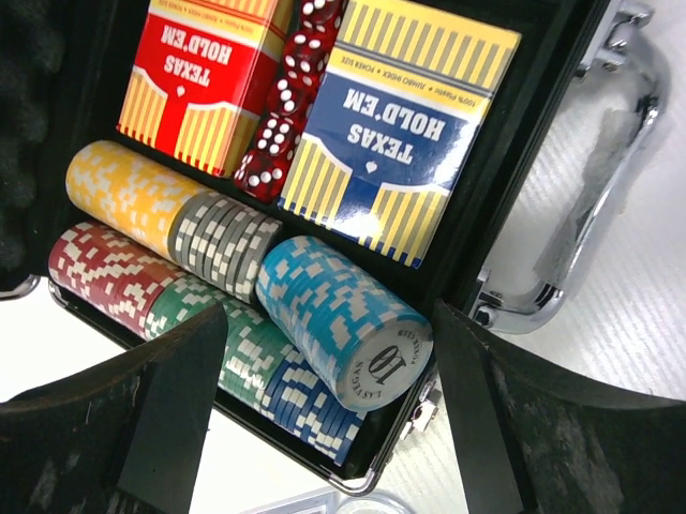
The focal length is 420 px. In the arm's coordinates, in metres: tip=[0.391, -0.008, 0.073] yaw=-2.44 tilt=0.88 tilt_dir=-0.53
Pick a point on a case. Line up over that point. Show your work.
Case: at (68, 50)
Going straight down, the gripper lands at: (328, 314)
Offset right in the picture ≈ -0.138 m
Offset up in the picture ≈ 0.118 m
Picture right, in the arm's axes = (cos(yaw), sin(yaw)) = (cos(-2.44), sin(-2.44)) = (-0.764, -0.645)
Picture up, in the arm's axes = (-sin(yaw), cos(yaw)) = (0.645, -0.764)
Move = offset right × picture right + offset up × picture up = -0.138 × (-0.764, -0.645) + 0.118 × (0.645, -0.764) = (0.182, -0.001) m
Target = tip + move = (0.391, -0.008) + (0.182, -0.001) = (0.573, -0.009) m
Length of the move = √(0.182² + (-0.001)²) = 0.182 m
Already lined up (within 0.02 m)? 0.182 ≥ 0.02, so no
